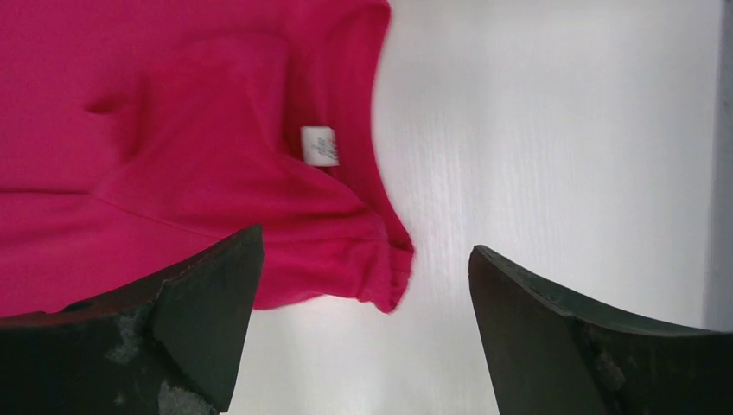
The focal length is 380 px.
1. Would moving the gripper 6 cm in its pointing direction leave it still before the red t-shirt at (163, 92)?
yes
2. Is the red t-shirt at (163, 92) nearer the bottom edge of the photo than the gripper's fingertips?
No.
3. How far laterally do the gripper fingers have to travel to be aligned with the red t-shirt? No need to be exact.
For the red t-shirt: 14 cm to the left.
